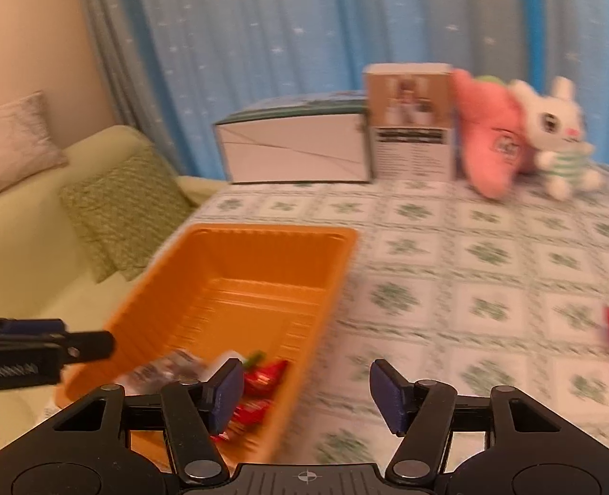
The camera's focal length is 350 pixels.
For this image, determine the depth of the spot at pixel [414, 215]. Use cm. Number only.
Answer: 47.5
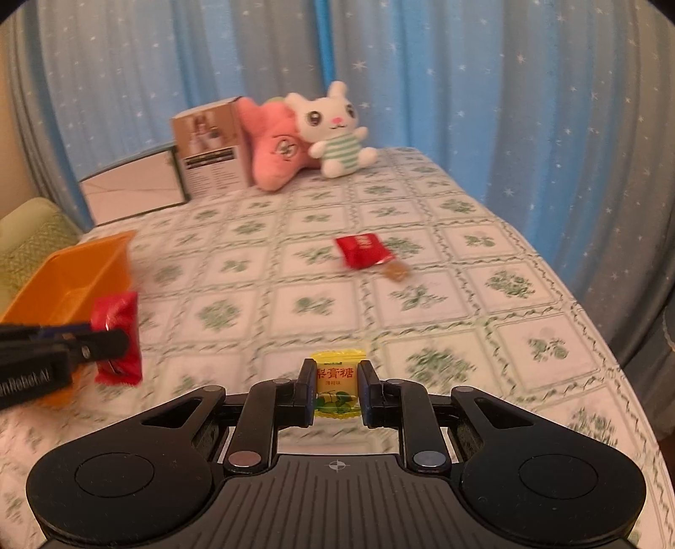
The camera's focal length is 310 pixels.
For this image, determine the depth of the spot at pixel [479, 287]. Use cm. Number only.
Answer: 29.5
